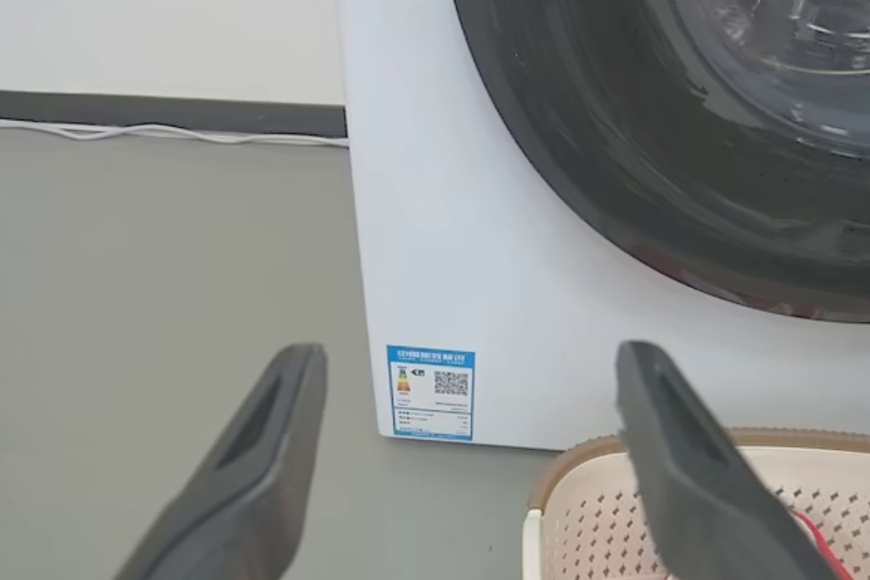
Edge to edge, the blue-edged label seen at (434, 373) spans 3 inches.
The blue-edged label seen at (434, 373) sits 23 inches from the camera.
